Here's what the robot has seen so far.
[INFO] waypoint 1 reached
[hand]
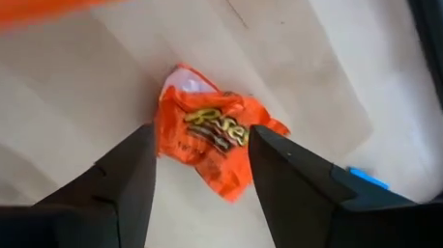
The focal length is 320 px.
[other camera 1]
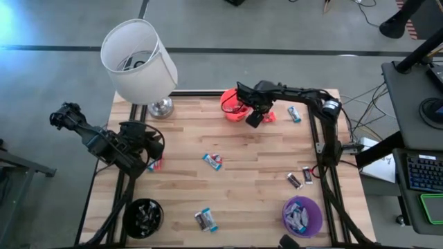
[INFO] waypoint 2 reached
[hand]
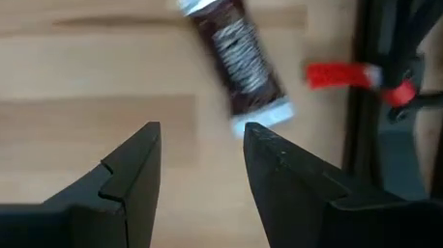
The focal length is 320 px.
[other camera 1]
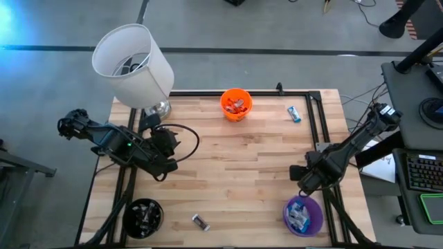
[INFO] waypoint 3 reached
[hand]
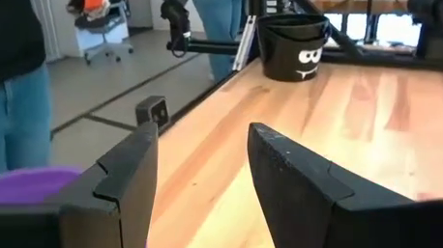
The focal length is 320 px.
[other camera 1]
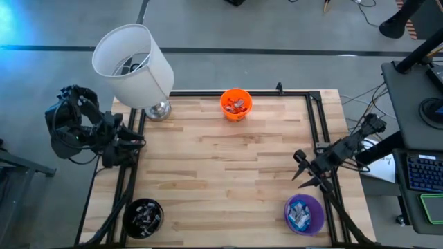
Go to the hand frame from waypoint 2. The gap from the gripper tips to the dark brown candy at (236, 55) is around 6 cm.
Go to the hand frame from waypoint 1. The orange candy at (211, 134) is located 5 cm from the end effector's fingertips.
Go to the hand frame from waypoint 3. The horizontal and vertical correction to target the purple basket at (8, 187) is 13 cm to the left and 8 cm down.
